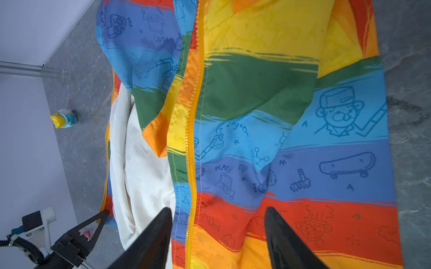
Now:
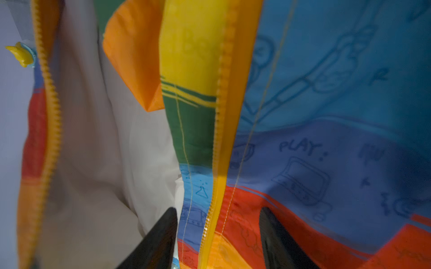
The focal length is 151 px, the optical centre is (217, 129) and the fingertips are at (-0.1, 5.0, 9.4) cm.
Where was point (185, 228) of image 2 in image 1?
[176, 228]
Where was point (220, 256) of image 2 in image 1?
[198, 242]
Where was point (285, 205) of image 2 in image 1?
[221, 197]
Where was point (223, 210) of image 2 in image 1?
[197, 209]
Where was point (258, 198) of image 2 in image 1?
[211, 197]
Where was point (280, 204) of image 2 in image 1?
[219, 196]
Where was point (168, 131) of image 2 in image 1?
[166, 167]
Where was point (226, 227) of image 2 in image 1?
[199, 219]
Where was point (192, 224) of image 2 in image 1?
[180, 224]
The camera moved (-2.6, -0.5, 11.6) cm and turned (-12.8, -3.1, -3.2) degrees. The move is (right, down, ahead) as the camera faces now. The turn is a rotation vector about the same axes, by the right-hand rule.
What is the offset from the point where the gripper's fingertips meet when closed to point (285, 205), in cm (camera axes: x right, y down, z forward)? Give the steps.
Match in image 1: (221, 197)
Lens distortion: small
Without the rotation = (221, 197) rotated by (12.8, 3.1, 3.2) degrees = (226, 160)
Disparity in x = 226 - 285 = -59 px
Pixels from centre = 226 - 217 = 9 px
Depth = (focal length × move right - pixels from centre × move ahead) / disparity = (151 × (-2.6) - 9 × 11.6) / (-59) = (-392.6 - 104.4) / (-59) = -497 / (-59) = 8.4 cm
Right of the camera ≈ 3.8 cm
Down from the camera ≈ 3.9 cm
From the fingertips = (right, down, depth) - fingertips = (3.8, 3.9, 8.4) - (-0.1, 5.0, 9.4) = (3.9, -1.1, -1.0) cm
Would closing now pinch that exact spot? maybe
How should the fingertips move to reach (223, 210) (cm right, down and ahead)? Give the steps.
Match in image 1: (197, 209)
Lens distortion: small, but non-square pixels can throw off triangulation
Estimated depth ≈ 9.9 cm
Right of the camera ≈ 0.4 cm
Down from the camera ≈ 5.0 cm
From the fingertips = (right, down, depth) - fingertips = (0.4, 5.0, 9.9) - (-0.1, 5.0, 9.4) = (0.5, 0.0, 0.5) cm
Would closing now pinch that exact spot? yes
